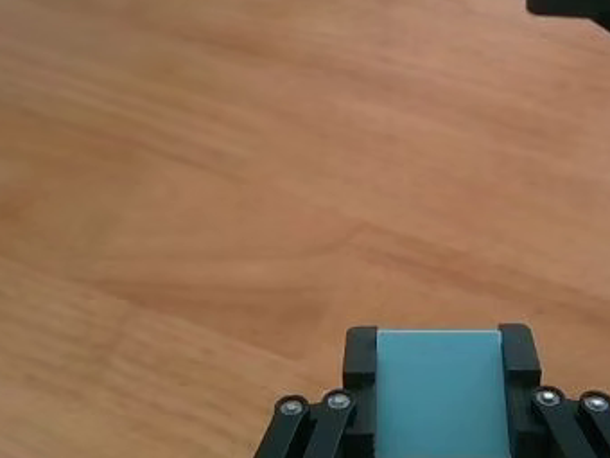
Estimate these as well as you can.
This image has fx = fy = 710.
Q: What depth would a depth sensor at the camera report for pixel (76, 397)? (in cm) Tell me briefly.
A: Somewhere near 28.9 cm.
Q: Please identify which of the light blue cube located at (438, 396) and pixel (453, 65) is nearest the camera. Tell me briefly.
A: the light blue cube located at (438, 396)
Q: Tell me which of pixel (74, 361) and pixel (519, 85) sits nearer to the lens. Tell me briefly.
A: Pixel (74, 361) is closer.
